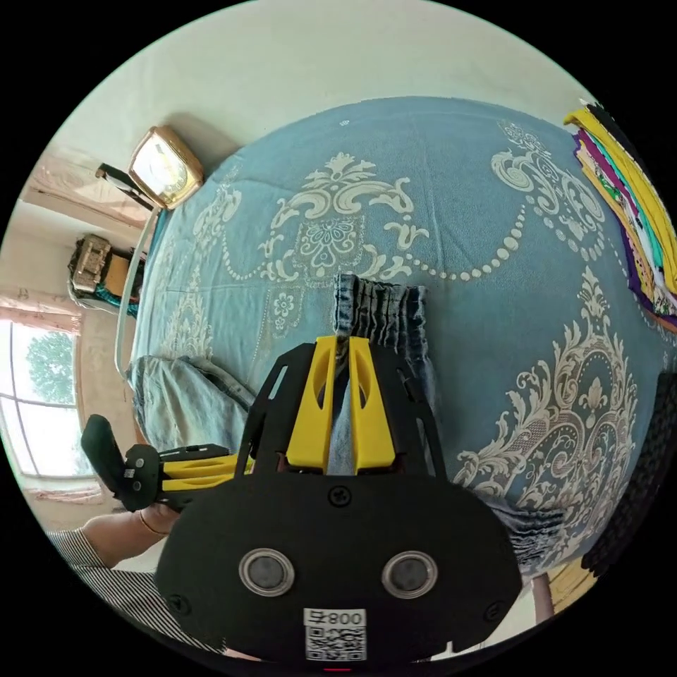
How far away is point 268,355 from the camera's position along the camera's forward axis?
29.0 centimetres

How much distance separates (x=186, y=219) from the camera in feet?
1.69

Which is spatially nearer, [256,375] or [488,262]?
[488,262]

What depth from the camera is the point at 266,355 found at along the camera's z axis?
292 millimetres

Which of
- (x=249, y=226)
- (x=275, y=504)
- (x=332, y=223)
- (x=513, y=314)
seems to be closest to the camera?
(x=275, y=504)

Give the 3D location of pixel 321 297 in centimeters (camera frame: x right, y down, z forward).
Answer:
(-2.6, -6.4, 26.3)

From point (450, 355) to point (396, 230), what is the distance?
172 millimetres

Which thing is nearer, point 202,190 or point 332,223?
point 332,223

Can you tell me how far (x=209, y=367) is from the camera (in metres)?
0.33

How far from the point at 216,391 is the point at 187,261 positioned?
0.42 meters

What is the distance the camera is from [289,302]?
11.21 inches

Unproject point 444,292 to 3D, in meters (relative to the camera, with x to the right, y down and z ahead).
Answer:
(0.119, -0.059, 0.203)

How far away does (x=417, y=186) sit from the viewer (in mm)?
222

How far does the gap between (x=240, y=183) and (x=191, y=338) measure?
428mm

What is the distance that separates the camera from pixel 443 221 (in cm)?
20.7

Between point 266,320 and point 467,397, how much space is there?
29.4 cm

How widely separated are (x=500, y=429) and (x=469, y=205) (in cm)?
27.9

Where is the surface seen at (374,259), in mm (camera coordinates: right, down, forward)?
(45, -110, 241)

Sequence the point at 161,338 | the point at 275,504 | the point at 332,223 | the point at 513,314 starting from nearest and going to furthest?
the point at 275,504 < the point at 513,314 < the point at 332,223 < the point at 161,338

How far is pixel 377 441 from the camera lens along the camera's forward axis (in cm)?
6.4

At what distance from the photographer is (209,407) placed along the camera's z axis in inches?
12.58

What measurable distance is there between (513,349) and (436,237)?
16.1 cm
